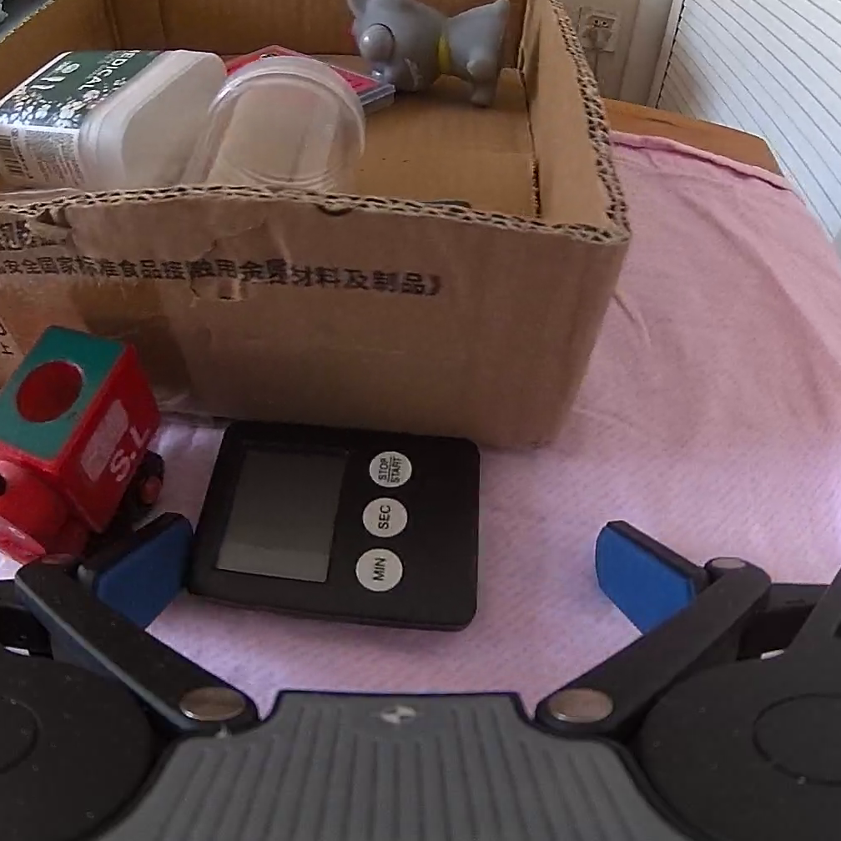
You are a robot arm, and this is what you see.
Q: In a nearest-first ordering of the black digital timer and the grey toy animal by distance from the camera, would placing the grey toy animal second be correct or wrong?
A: correct
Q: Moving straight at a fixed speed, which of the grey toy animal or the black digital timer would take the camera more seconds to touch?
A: the grey toy animal
